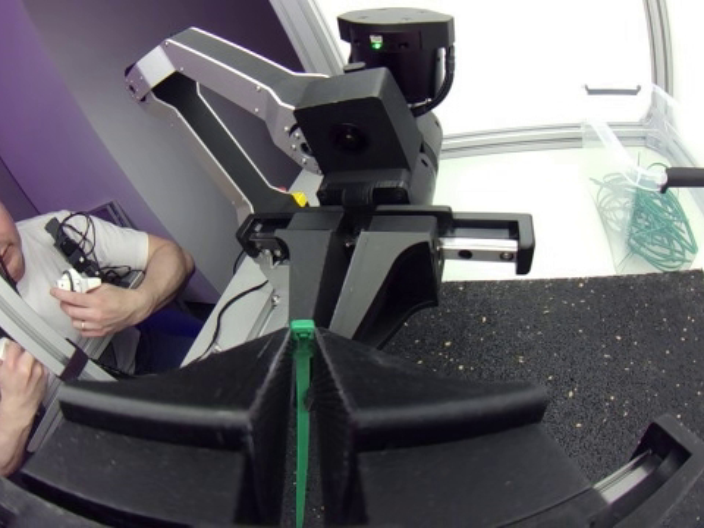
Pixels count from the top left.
Prompt: Which is the far one, pixel (396, 116) or pixel (135, 459)?
Response: Pixel (396, 116).

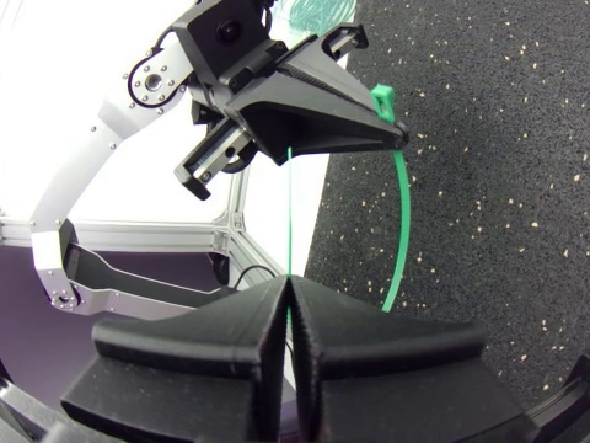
Prompt: Which is the far one, pixel (187, 30) or pixel (401, 331)?
Response: Pixel (187, 30).

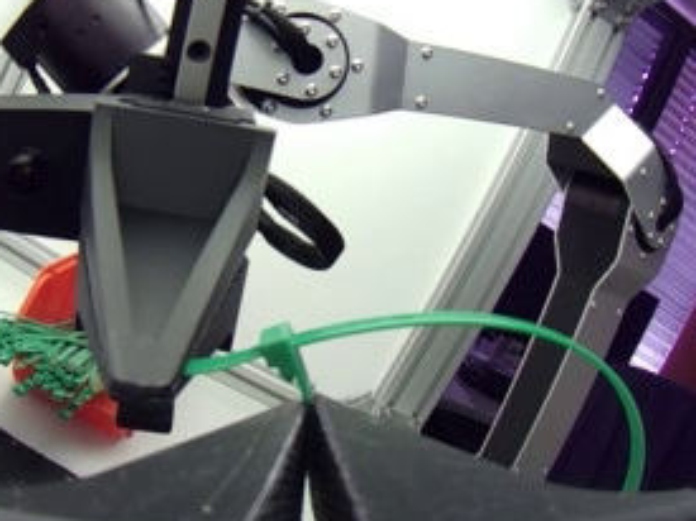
Prompt: Which is the far one, pixel (451, 413) or pixel (664, 304)?
Response: Pixel (664, 304).

